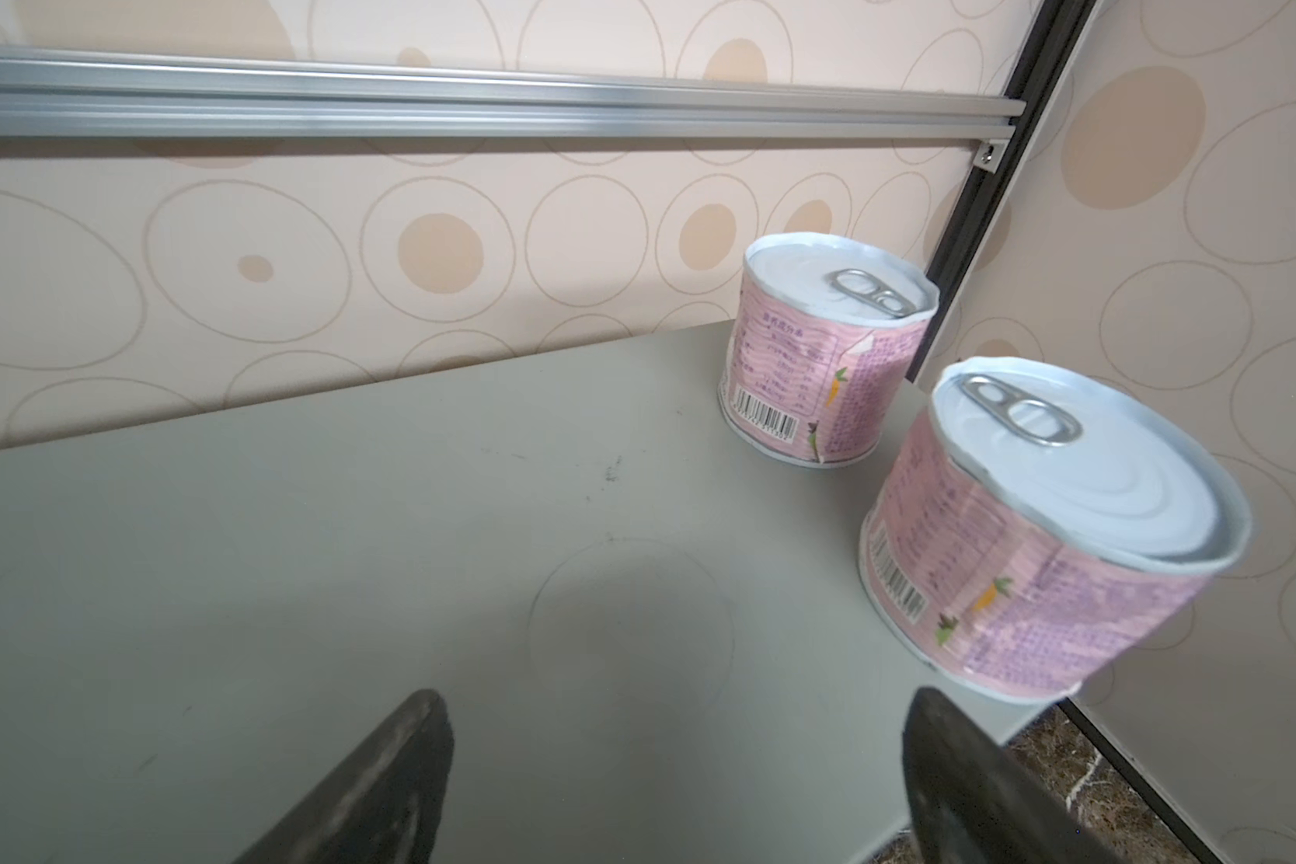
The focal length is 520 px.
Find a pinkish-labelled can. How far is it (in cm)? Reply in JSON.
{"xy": [837, 305], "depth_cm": 18.3}
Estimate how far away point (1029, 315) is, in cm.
55.6
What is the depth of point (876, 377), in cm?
18.8
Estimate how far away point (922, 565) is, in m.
0.145
